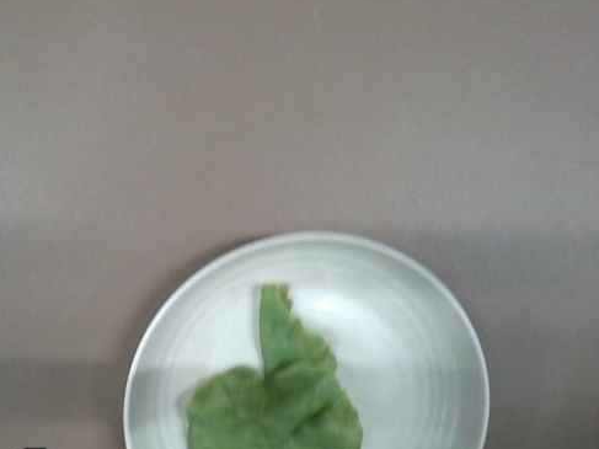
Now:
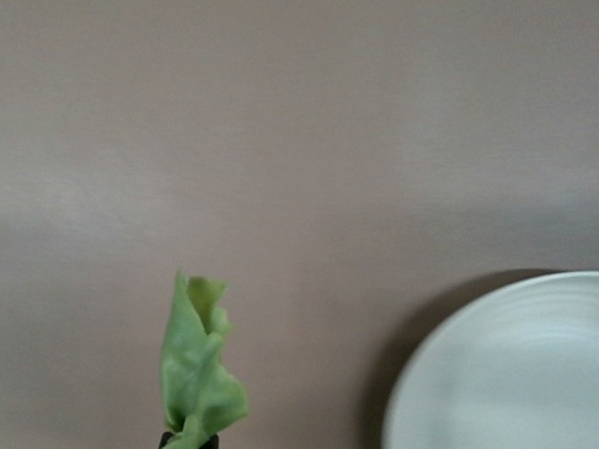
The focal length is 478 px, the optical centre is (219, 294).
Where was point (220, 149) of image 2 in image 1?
out of view
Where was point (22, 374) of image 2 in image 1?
out of view
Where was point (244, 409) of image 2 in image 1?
moved
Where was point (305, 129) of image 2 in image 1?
[8, 65]
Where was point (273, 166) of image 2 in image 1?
out of view
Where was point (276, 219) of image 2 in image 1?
out of view
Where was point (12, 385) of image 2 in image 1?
out of view
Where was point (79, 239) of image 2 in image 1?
out of view
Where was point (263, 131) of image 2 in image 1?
out of view
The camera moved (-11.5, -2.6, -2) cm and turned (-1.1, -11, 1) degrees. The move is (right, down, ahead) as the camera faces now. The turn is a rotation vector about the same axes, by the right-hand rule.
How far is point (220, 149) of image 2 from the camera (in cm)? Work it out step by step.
Same point in image 1: out of view, so can't triangulate
Depth by eye ~ 29.2 cm
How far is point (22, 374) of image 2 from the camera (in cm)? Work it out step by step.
Same point in image 1: out of view, so can't triangulate
Depth by eye ~ 33.7 cm
